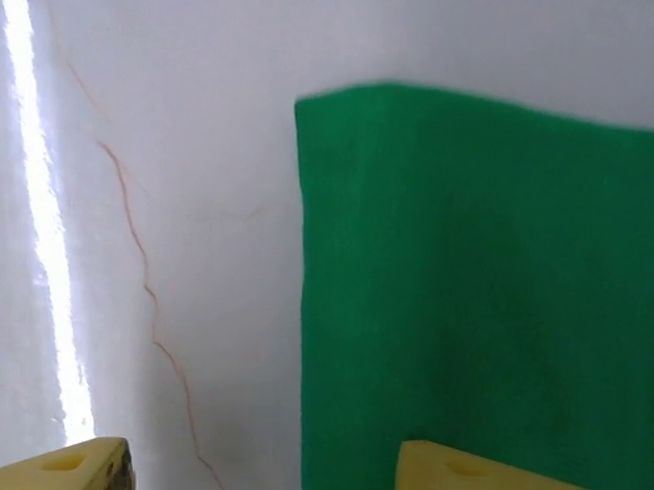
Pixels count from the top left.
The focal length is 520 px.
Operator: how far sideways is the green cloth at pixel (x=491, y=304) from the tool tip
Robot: 5.1 cm right, more or less.
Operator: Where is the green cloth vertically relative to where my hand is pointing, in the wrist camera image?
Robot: Move 1.5 cm up.
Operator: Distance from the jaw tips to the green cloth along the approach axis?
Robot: 3.3 cm along the approach axis.
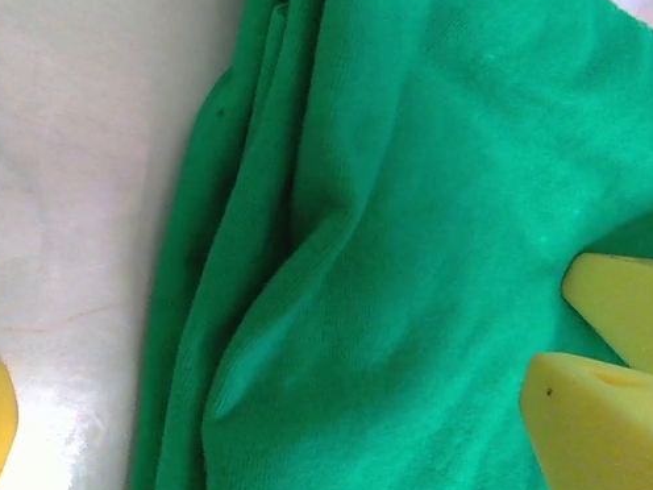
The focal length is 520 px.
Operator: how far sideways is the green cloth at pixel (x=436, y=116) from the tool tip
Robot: 4.4 cm right, more or less.
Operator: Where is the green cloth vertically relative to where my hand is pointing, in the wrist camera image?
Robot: Move 3.1 cm up.
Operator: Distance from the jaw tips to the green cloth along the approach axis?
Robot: 5.8 cm along the approach axis.
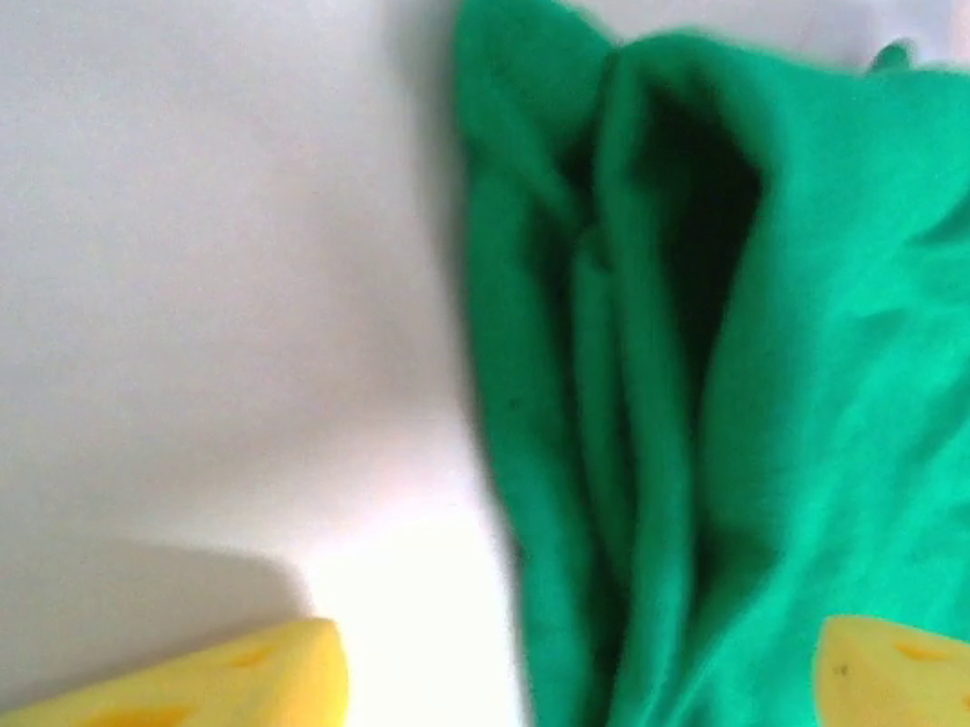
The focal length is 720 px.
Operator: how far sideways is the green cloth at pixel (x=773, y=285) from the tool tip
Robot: 2.5 cm right, more or less.
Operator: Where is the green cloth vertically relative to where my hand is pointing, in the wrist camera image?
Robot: Move 4.4 cm up.
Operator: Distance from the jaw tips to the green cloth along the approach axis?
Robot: 2.1 cm along the approach axis.
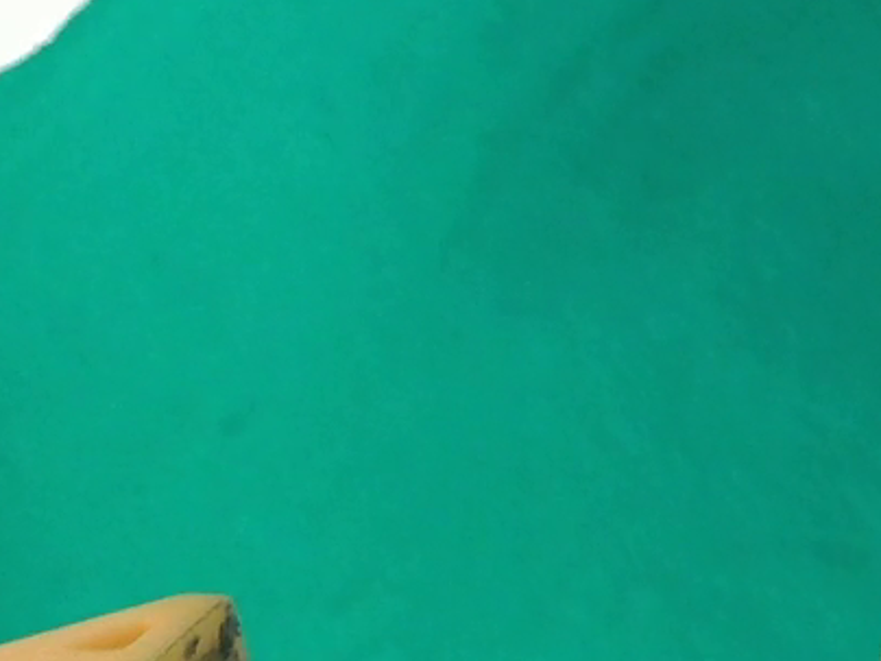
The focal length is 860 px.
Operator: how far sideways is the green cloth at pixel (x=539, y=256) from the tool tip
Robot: 0.6 cm left, more or less.
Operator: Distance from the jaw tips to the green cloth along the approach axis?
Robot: 15.3 cm along the approach axis.
